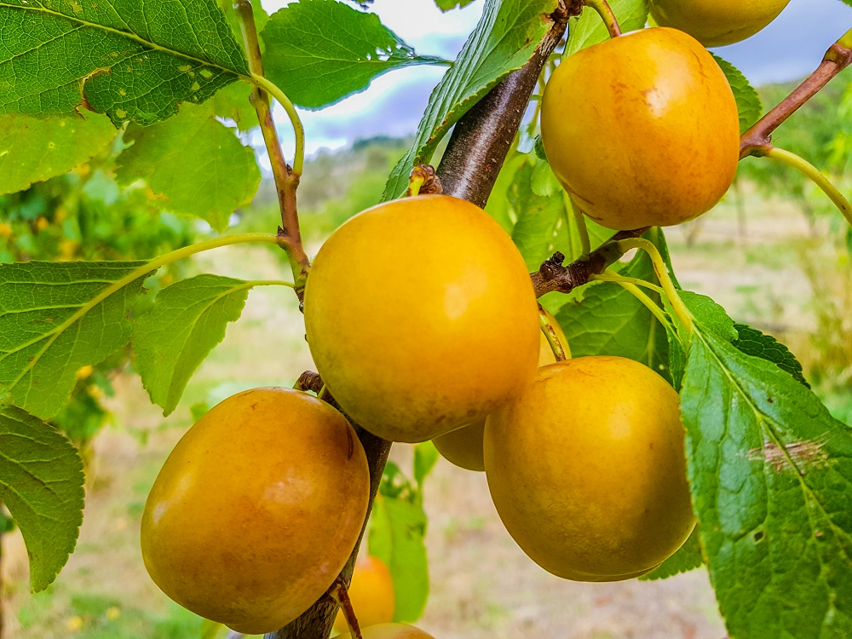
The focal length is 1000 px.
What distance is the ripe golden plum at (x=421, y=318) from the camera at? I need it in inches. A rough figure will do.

Relative to the camera, the ripe golden plum at (x=421, y=318) sits at a depth of 6 in.

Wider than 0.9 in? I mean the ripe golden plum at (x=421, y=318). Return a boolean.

true

